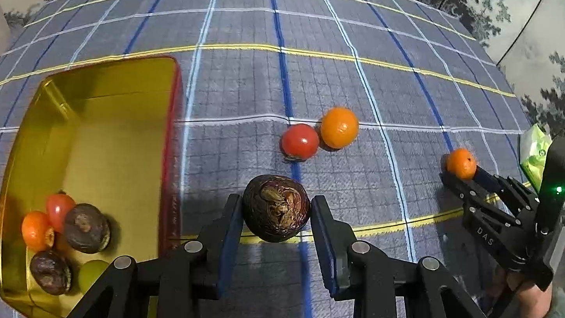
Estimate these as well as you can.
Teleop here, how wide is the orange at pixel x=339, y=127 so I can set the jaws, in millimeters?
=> 35 millimeters
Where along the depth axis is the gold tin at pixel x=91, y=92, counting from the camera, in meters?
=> 0.205 meters
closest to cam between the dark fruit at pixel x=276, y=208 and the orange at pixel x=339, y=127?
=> the dark fruit
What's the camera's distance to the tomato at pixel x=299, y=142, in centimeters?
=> 19.1 centimeters
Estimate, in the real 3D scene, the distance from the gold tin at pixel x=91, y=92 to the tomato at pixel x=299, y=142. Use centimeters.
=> 23.0 centimeters
